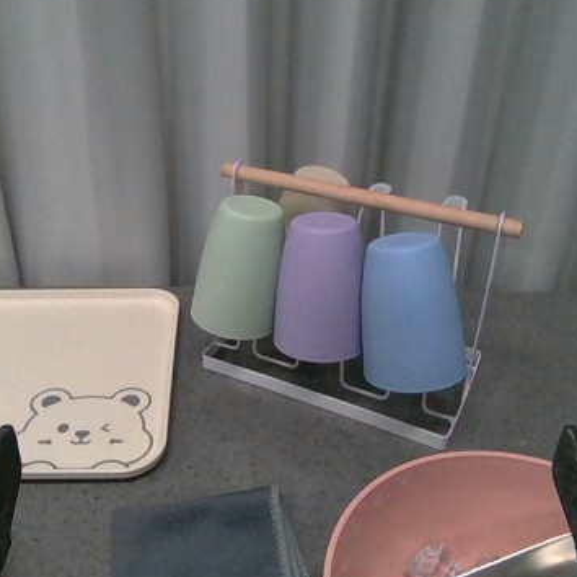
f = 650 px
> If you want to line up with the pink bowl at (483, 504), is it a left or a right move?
Right.
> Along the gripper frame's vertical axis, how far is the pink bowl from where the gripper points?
Go 9.2 inches down.
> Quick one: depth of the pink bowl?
The camera is 15.3 inches from the pink bowl.
